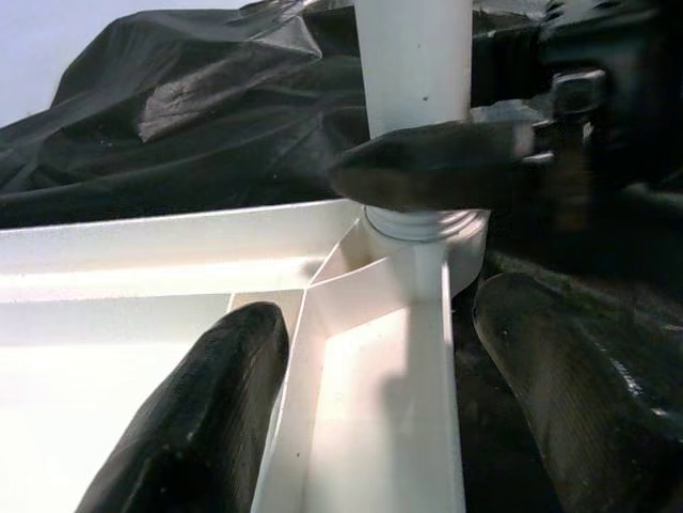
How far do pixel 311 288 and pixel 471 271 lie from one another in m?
0.06

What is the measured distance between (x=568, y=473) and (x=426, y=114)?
10.4cm

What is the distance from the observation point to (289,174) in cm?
24.5

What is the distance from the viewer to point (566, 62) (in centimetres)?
12.5

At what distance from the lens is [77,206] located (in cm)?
25.4

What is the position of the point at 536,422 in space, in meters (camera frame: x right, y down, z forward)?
(0.035, 0.030, 0.080)

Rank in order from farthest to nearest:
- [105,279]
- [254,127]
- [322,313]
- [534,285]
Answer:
[254,127] → [105,279] → [322,313] → [534,285]

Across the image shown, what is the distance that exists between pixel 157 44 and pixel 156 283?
0.29m

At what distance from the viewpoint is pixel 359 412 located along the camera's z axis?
0.486ft

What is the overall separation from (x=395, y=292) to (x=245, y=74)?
26.2 centimetres

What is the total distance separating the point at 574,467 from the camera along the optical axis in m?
0.07

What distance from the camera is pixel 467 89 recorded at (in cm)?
13.9

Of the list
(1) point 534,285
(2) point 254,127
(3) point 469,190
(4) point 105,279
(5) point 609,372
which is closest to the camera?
(5) point 609,372

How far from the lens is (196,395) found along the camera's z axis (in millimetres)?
64

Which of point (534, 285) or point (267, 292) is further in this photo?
point (267, 292)

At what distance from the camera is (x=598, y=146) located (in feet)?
0.40

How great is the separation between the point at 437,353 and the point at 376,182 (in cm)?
6.5

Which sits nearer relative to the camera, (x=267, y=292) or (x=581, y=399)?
(x=581, y=399)

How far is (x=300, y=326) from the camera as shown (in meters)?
0.15

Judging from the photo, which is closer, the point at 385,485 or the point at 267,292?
the point at 385,485

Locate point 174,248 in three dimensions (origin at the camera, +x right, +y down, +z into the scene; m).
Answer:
(-0.080, -0.005, 0.202)

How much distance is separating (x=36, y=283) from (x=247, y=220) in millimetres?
121

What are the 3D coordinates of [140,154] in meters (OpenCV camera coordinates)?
(-0.137, -0.070, 0.289)
